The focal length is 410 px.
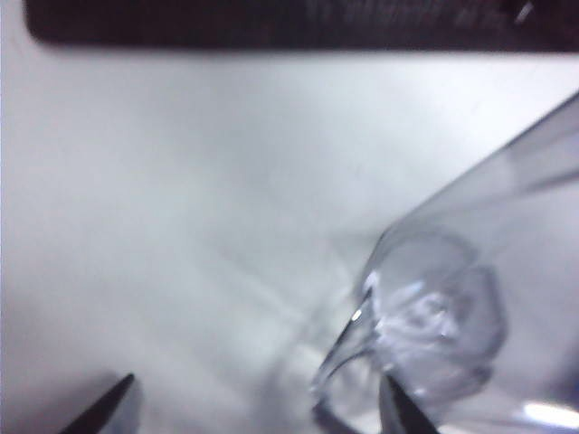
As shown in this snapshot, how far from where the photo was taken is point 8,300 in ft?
0.358

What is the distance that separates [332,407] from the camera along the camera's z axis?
0.416 feet

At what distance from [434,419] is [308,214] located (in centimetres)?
7.9

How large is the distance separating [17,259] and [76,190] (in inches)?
0.95

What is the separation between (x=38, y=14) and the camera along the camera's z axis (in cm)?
12.8

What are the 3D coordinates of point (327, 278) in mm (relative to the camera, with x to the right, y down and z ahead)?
(10, 20, 137)

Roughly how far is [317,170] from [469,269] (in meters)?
0.068

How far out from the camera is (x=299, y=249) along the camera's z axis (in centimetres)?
13.7

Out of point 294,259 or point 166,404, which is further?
point 294,259

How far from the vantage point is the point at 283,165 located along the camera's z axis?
14.3 cm

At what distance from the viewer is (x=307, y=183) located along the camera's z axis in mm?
144

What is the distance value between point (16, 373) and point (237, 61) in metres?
0.116

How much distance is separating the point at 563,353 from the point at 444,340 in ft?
0.172

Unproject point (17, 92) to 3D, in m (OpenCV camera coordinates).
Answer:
(-0.083, -0.037, 0.123)

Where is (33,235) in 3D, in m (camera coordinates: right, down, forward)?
(-0.073, 0.005, 0.115)

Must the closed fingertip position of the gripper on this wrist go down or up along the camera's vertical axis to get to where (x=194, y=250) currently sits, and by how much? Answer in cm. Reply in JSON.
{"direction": "up", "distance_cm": 2.8}

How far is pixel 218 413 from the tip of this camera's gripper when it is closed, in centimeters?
3.1

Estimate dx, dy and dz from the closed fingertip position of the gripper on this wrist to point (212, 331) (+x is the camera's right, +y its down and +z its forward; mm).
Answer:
(-16, -4, 27)

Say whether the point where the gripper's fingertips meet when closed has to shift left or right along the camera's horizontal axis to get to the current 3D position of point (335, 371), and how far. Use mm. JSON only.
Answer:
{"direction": "right", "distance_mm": 21}

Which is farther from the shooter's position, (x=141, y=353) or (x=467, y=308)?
(x=467, y=308)

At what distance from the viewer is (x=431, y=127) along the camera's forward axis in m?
0.168

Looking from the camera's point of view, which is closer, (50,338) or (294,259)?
(50,338)

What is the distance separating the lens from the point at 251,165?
140 millimetres

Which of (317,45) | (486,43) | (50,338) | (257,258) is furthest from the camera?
(486,43)

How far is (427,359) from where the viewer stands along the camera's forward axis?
14.0 cm

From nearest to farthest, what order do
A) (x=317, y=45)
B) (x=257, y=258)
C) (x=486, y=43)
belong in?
(x=257, y=258), (x=317, y=45), (x=486, y=43)

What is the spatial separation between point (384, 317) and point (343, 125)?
2.83 inches
